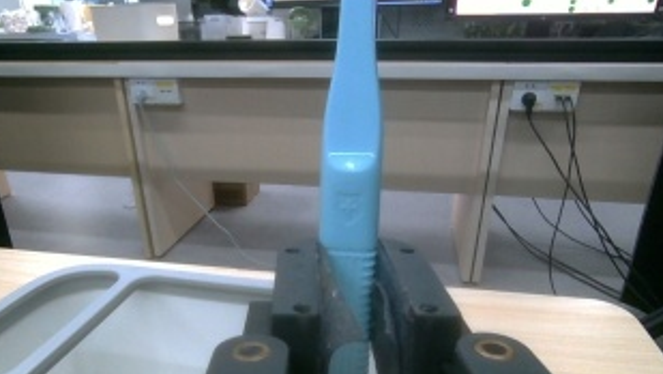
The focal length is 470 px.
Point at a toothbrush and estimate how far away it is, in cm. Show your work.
Location: (350, 138)
Edges: (319, 217), (375, 218)
Span in pixels = sqrt((375 - 319)^2 + (218 - 217)^2) = 56 px
Physical span ≈ 1.1 cm
Depth = focal length * physical span / span in pixels = 470 * 1.1 / 56 = 9.2 cm
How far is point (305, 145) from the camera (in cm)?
150.8
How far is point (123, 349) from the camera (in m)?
0.189
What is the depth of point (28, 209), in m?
2.361
